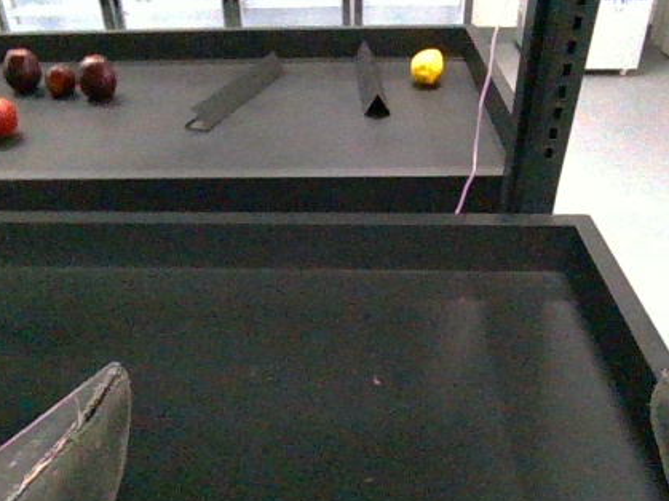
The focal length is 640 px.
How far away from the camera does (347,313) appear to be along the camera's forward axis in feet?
2.448

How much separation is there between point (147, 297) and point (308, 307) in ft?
0.649

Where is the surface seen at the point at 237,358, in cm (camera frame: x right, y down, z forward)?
(-10.5, 11.6, 68.7)

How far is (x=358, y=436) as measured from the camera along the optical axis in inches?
23.68

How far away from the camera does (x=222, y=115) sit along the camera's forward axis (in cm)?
123.2

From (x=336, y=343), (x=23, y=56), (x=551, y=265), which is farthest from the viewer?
(x=23, y=56)

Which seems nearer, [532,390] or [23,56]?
[532,390]

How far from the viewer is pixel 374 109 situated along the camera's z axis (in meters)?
1.243

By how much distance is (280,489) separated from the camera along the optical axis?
1.820 feet

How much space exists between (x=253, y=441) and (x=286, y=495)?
0.223 ft

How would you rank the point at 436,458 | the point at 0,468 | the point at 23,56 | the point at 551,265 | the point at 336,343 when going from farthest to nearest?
the point at 23,56 → the point at 551,265 → the point at 336,343 → the point at 436,458 → the point at 0,468

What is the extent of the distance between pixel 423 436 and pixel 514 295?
24.8 centimetres

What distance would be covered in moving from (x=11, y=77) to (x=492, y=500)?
1.288m

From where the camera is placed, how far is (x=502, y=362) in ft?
2.219

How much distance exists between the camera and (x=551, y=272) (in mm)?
809

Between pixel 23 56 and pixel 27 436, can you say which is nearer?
pixel 27 436

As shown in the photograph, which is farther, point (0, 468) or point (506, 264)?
point (506, 264)

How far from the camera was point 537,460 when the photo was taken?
574mm

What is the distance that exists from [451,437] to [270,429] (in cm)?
17.1

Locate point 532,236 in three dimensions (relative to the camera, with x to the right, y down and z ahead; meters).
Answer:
(0.245, -0.017, 0.786)

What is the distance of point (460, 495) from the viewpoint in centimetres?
54.6

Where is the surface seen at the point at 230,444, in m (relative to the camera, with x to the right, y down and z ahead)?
(-0.097, 0.181, 0.594)

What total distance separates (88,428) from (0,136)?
4.085 feet
